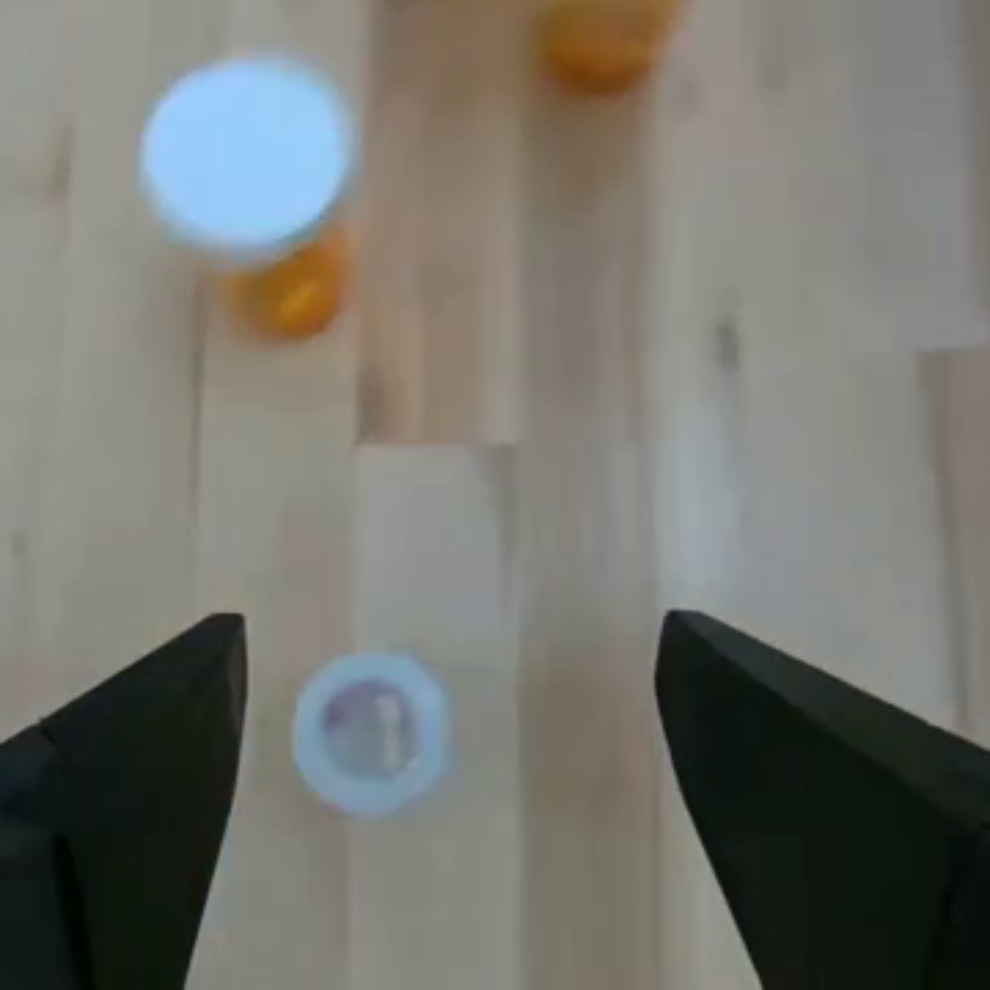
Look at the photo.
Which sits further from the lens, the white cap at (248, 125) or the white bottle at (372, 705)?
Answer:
The white bottle.
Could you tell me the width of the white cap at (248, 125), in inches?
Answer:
~1.8 inches.
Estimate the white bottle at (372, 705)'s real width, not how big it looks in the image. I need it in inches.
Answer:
~1.5 inches.
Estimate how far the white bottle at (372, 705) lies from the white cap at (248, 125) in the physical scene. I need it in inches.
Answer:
~5.7 inches.
